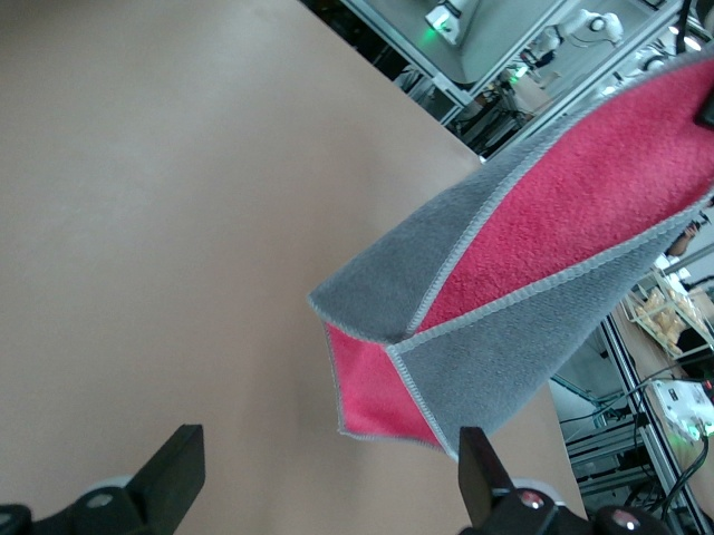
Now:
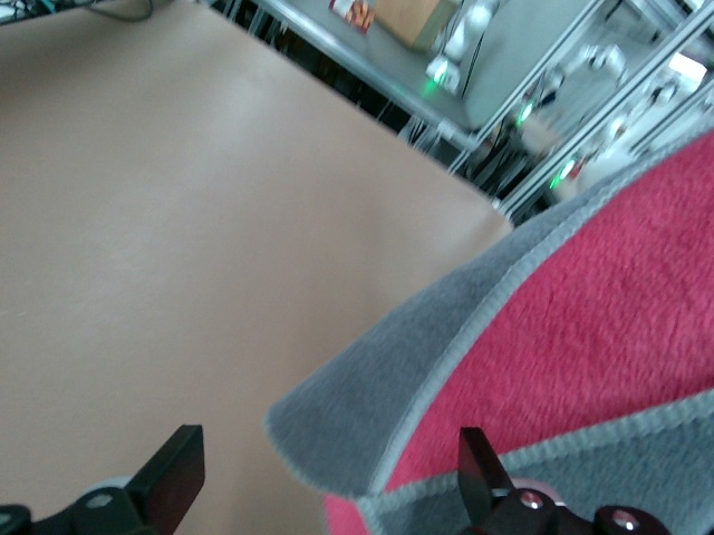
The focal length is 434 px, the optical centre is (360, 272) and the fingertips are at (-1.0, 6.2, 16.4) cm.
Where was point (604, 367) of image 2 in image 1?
[541, 242]
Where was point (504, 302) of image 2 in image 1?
[498, 204]
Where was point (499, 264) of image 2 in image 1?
[493, 180]
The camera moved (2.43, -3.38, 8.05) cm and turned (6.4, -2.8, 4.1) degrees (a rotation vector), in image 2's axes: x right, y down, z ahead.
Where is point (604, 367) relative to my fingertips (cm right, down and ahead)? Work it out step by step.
Same point in image 1: (541, 242)
Lens distortion: small
With the camera's turn undone = (541, 242) rotated by (-6.4, 2.8, -4.1) degrees = (565, 277)
Disparity in y = 277 - 367 = -90 px
Pixels from centre = 277 - 272 = 5 px
Depth = (focal length * move down - pixels from centre * move ahead) / disparity = (434 * (-3.38) - 5 * 8.05) / (-90) = (-1466.92 - 40.25) / (-90) = -1507.17 / (-90) = 16.7 cm
Right of the camera = (x - centre x) * depth / focal length = (604 - 360) * 16.7 / 434 = 9.4 cm
Down from the camera = (y - centre y) * depth / focal length = (367 - 272) * 16.7 / 434 = 3.7 cm
From the fingertips = (right, down, depth) - fingertips = (9.4, 3.7, 16.7) - (-1.0, 6.2, 16.4) = (10.4, -2.5, 0.3) cm
Would closing now pinch that exact spot? no
